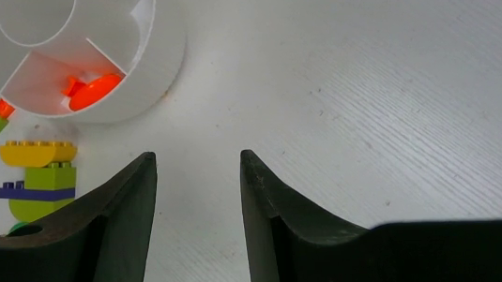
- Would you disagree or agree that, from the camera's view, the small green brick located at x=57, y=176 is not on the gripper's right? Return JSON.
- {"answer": "agree"}
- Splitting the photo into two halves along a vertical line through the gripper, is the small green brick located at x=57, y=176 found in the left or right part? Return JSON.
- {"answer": "left"}
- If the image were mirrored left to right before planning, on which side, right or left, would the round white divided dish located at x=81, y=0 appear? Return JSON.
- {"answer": "right"}
